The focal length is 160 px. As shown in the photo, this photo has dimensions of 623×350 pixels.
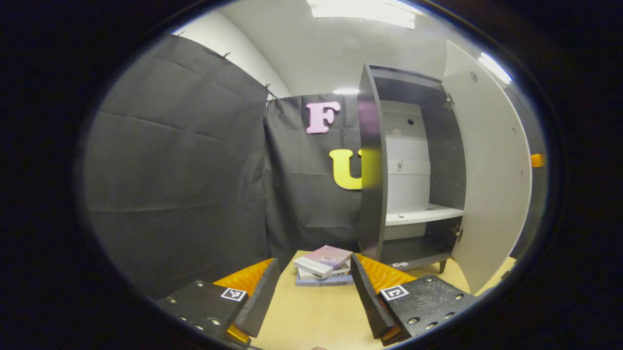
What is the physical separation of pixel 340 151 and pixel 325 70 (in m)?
2.356

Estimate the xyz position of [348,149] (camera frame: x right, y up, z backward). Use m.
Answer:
(0.293, 0.240, -1.158)

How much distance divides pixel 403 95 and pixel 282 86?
9.144ft

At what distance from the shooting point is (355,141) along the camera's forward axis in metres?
1.164

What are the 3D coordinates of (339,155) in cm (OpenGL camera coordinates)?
(22.3, 18.6, -115.9)

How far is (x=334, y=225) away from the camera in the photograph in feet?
3.358

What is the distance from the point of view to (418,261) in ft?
1.291

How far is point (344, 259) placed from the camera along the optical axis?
608mm

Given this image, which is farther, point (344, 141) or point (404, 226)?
point (344, 141)

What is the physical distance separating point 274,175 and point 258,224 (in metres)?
0.439

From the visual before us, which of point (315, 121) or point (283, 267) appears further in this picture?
point (315, 121)

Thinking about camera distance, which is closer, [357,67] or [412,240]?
[412,240]

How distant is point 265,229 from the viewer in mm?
1072

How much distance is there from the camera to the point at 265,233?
1060mm

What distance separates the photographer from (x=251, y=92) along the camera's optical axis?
1.058 meters

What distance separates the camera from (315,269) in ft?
1.705

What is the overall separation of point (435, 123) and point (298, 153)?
0.977 metres

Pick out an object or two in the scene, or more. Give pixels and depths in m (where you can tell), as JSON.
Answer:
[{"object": "wooden table", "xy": [311, 321]}, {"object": "tall dark cabinet", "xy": [372, 170], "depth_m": 0.540}]
